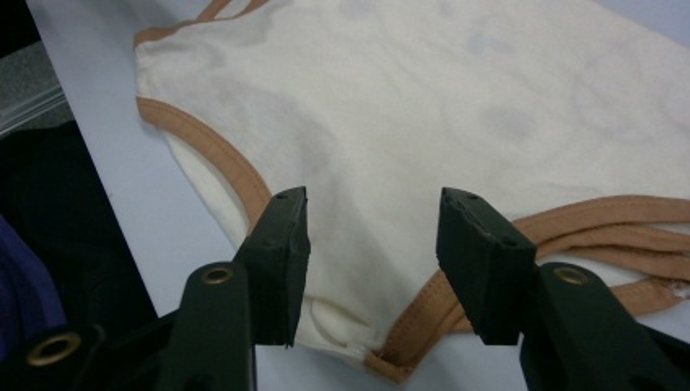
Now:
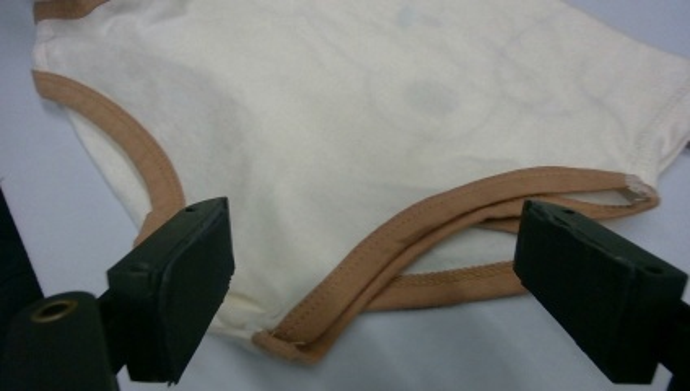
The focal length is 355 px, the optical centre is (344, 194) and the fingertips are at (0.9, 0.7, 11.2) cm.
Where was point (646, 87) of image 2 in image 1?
out of view
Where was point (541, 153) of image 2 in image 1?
[624, 181]
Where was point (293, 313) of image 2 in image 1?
[392, 332]
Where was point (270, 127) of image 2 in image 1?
[354, 150]
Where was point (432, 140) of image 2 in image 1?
[510, 166]
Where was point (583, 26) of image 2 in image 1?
[664, 50]
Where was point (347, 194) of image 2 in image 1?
[430, 215]
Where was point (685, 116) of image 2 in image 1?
out of view
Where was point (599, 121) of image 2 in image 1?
[685, 149]
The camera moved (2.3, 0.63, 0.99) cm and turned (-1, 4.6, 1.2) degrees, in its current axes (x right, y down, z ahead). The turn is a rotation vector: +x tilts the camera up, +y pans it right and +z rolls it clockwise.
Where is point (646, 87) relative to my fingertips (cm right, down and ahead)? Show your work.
Match in image 1: out of view, so can't triangulate
Depth by eye ≈ 15.7 cm
Right of the camera ≈ 13.5 cm
Down from the camera ≈ -4.8 cm
From the fingertips = (right, down, depth) - fingertips = (13.5, -4.8, 15.7) - (0.9, 0.7, 11.2) = (12.6, -5.5, 4.5) cm
Would the fingertips close on that exact spot? no
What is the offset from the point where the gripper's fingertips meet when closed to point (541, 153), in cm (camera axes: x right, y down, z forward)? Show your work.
Match in image 1: (624, 181)
Lens distortion: small
Corrected for the turn = (624, 181) rotated by (1, -4.6, -1.2) degrees = (580, 170)
Disparity in x = 580 - 541 = 39 px
Pixels from centre = 580 - 344 = 236 px
Depth = (focal length × move right - pixels from centre × move ahead) / disparity = (355 × 2.3 - 236 × 0.99) / 39 = (816.5 - 233.64) / 39 = 582.86 / 39 = 14.9 cm
Right of the camera = (x - centre x) × depth / focal length = (541 - 344) × 14.9 / 355 = 8.3 cm
Down from the camera = (y - centre y) × depth / focal length = (153 - 194) × 14.9 / 355 = -1.7 cm
From the fingertips = (right, down, depth) - fingertips = (8.3, -1.7, 14.9) - (0.9, 0.7, 11.2) = (7.4, -2.4, 3.7) cm
Would the fingertips close on that exact spot? no
